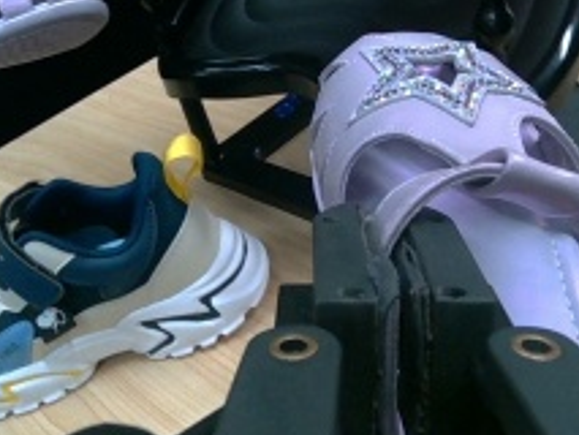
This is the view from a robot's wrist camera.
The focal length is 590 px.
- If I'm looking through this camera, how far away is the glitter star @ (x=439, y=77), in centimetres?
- About 14.8 cm
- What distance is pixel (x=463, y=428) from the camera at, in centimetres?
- About 7.7 cm
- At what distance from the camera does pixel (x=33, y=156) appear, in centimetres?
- About 58.4 cm
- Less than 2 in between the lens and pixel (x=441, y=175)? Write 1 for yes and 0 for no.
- 0
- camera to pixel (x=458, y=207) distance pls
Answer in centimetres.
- About 11.7 cm
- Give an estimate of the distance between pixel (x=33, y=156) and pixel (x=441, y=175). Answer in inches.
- About 21.9 in
